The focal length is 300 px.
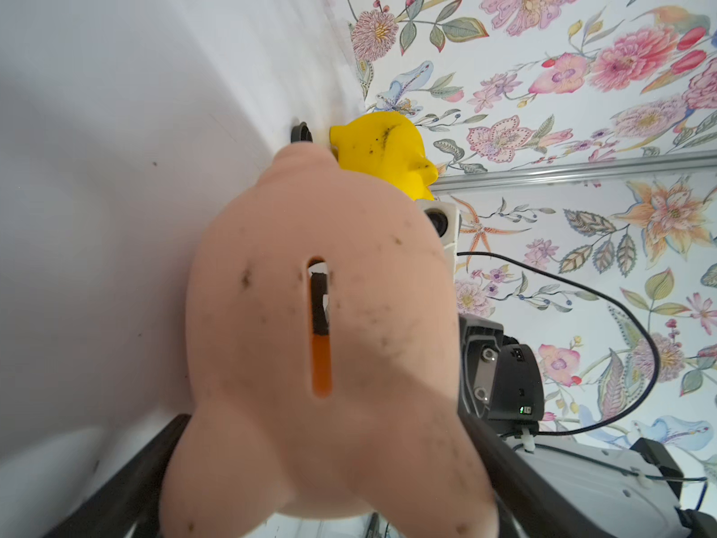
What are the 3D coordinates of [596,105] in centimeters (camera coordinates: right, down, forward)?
(49.9, -32.6, 69.1)

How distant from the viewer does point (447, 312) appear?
83 mm

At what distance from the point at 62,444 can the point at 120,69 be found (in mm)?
99

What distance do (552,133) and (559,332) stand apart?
457 mm

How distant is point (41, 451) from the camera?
0.065 metres

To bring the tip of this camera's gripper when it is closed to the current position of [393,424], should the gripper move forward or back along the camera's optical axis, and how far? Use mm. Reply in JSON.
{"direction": "back", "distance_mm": 22}

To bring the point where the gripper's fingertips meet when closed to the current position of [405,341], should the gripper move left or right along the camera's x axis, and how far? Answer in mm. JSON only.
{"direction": "right", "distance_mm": 21}

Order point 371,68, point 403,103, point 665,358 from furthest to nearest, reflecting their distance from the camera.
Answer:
point 665,358 → point 403,103 → point 371,68

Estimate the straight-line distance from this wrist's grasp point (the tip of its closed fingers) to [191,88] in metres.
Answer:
0.130

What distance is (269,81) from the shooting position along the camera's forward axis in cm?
18.2

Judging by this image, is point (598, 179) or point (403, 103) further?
point (598, 179)

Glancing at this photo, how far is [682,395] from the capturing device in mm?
757

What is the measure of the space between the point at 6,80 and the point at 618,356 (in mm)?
1032

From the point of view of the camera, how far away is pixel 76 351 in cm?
7.2

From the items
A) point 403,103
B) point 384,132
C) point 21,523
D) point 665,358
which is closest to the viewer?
point 21,523

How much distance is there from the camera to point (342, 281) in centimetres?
7.4

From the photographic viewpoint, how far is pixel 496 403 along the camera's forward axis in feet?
0.774

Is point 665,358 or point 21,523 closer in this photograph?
point 21,523

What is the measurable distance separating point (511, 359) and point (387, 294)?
212mm

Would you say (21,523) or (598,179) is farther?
(598,179)

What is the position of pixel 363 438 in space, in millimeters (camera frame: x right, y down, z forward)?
(1, 38, 73)

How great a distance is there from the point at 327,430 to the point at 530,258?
0.925m

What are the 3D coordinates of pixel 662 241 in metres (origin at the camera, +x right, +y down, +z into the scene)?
(0.746, -0.064, 0.833)

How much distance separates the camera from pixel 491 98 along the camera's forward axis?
668 mm

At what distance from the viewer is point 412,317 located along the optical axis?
0.076 meters

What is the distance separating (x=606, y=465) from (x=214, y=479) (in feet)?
1.218

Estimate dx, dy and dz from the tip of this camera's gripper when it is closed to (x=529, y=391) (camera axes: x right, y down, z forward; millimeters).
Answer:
(134, 35, 142)
